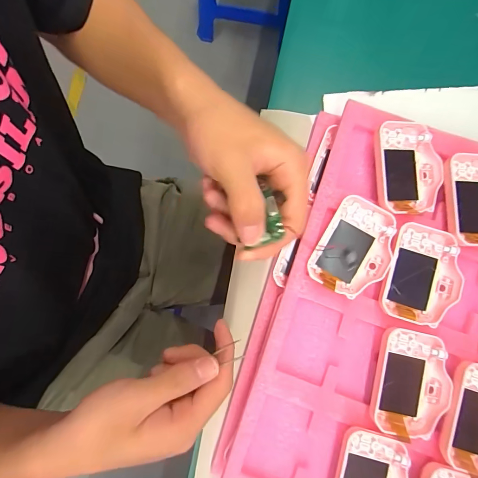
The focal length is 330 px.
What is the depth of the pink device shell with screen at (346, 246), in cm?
29.5
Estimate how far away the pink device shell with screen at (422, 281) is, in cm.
29.0
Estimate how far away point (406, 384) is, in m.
0.27
